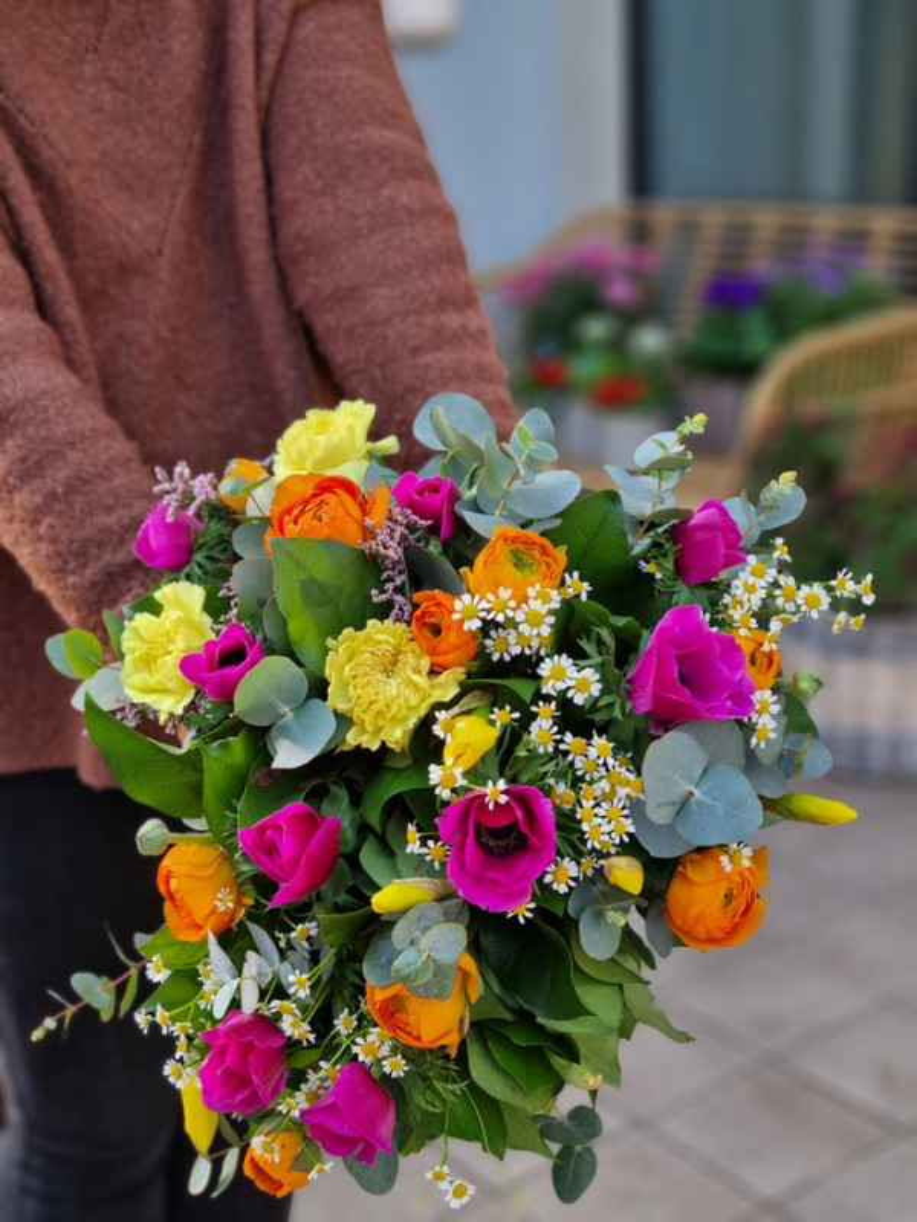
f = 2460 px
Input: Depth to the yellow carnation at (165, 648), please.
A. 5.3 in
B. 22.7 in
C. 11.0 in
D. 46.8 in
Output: D.
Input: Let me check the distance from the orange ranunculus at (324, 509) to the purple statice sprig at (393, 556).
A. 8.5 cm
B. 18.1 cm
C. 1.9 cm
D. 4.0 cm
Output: D.
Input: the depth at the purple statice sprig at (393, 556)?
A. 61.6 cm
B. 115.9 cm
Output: B.
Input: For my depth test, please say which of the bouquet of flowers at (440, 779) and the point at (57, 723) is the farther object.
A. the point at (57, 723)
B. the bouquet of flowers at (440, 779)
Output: A.
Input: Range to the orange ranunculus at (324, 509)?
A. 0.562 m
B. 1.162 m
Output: B.
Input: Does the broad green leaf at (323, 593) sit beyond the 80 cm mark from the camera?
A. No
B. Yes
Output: B.
